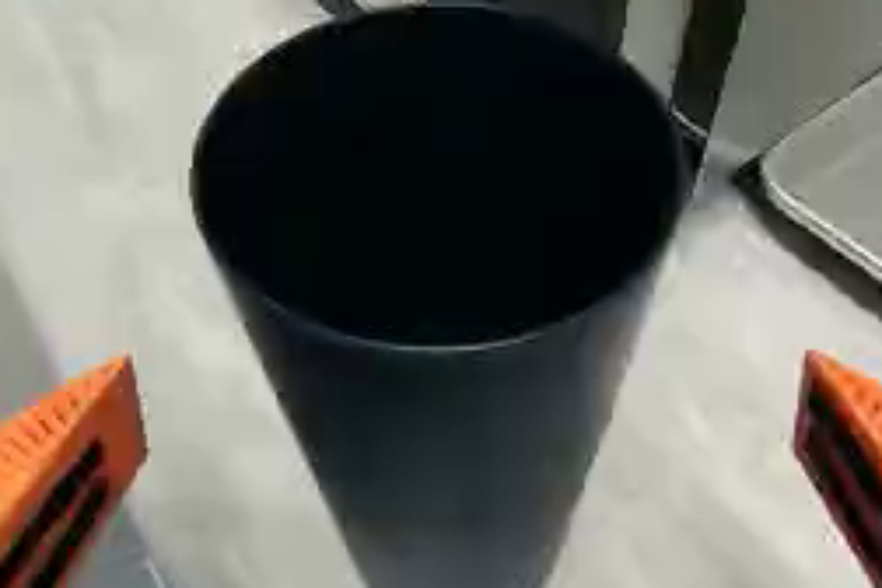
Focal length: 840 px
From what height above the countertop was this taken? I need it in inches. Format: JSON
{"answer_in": 10.9}
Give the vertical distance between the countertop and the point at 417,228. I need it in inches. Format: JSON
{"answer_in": 4.1}
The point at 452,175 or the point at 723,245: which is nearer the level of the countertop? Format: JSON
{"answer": "point at 723,245"}
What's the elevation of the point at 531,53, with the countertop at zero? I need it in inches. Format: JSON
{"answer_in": 6.2}
